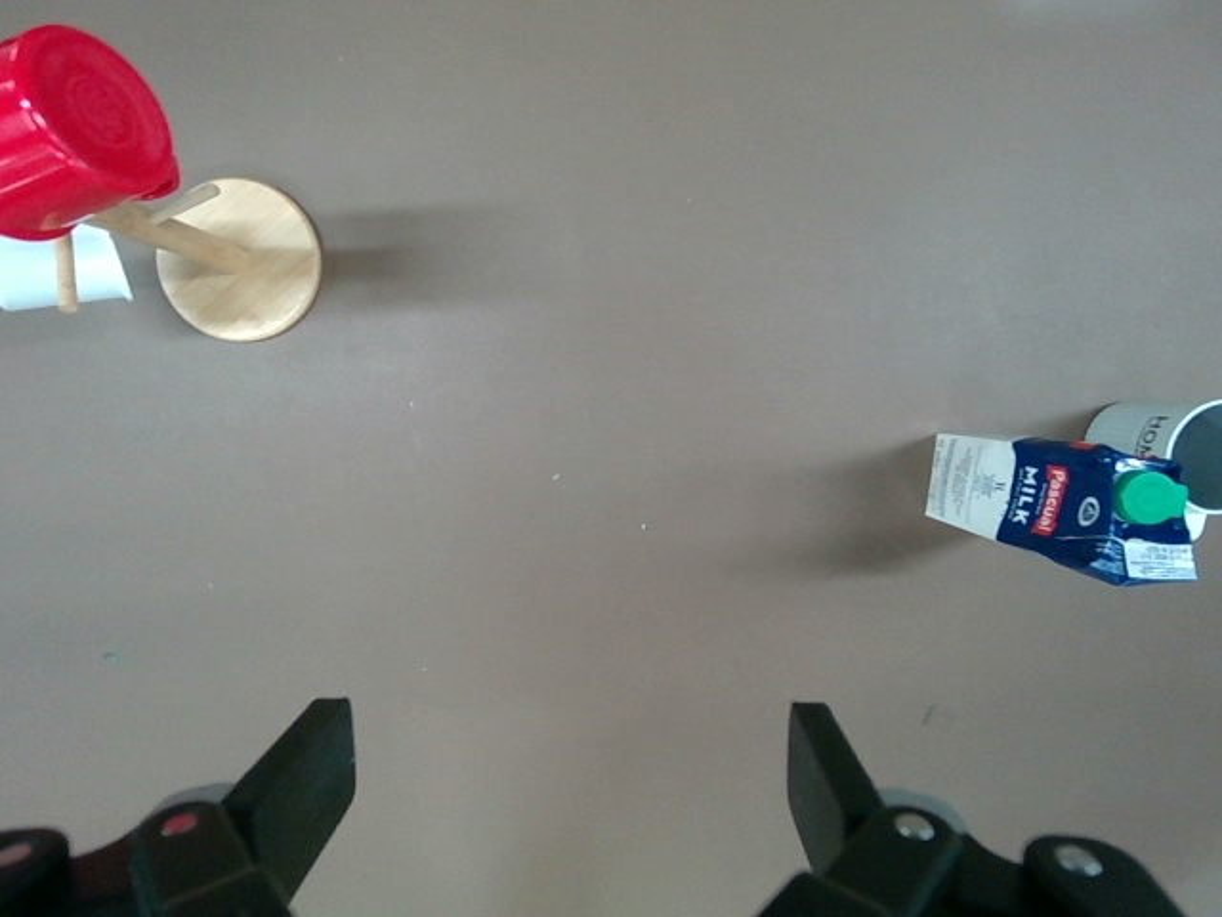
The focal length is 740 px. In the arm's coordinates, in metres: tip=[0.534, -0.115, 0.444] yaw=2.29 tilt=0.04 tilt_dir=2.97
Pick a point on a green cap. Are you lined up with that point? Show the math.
Green cap: pixel (1152, 497)
Going straight down, the gripper lands at: (589, 507)
Error right in the image ≈ 0.327 m
Error up in the image ≈ 0.021 m
Image right, in the arm's axes = (cos(yaw), sin(yaw)) = (cos(2.29), sin(2.29)) = (-0.659, 0.752)
Image up, in the arm's axes = (-sin(yaw), cos(yaw)) = (-0.752, -0.659)
Move = error right × image right + error up × image up = 0.327 × (-0.659, 0.752) + 0.021 × (-0.752, -0.659) = (-0.231, 0.232) m
Goal = tip + move = (0.534, -0.115) + (-0.231, 0.232) = (0.303, 0.117) m
Length of the move = √((-0.231)² + 0.232²) = 0.327 m
Lined up (within 0.02 m)? 0.327 ≥ 0.02, so no
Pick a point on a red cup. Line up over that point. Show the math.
Red cup: pixel (86, 144)
Going straight down, the gripper lands at: (589, 507)
Error right in the image ≈ -0.199 m
Error up in the image ≈ 0.190 m
Image right, in the arm's axes = (cos(yaw), sin(yaw)) = (cos(2.29), sin(2.29)) = (-0.659, 0.752)
Image up, in the arm's axes = (-sin(yaw), cos(yaw)) = (-0.752, -0.659)
Move = error right × image right + error up × image up = -0.199 × (-0.659, 0.752) + 0.190 × (-0.752, -0.659) = (-0.012, -0.275) m
Goal = tip + move = (0.534, -0.115) + (-0.012, -0.275) = (0.522, -0.390) m
Length of the move = √((-0.012)² + (-0.275)²) = 0.275 m
Lined up before the move (within 0.02 m)? 0.275 ≥ 0.02, so no
